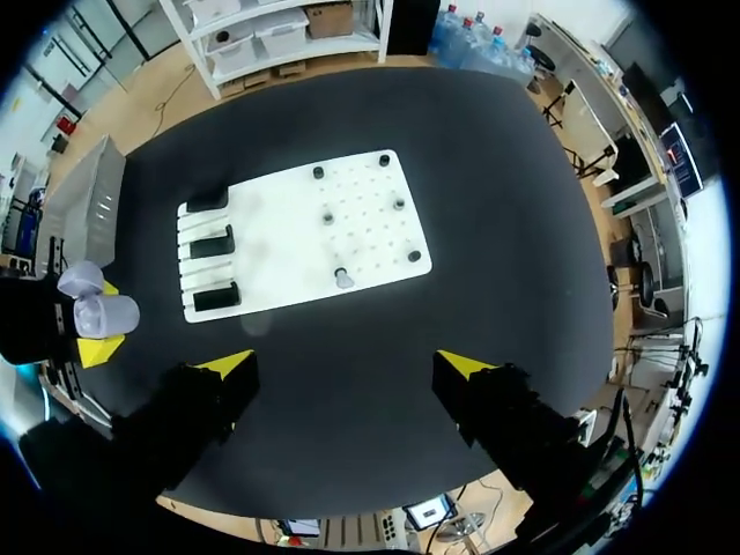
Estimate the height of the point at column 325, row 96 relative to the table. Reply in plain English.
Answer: Its height is 0 millimeters.
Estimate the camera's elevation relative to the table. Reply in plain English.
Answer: The camera is at 261 millimeters.
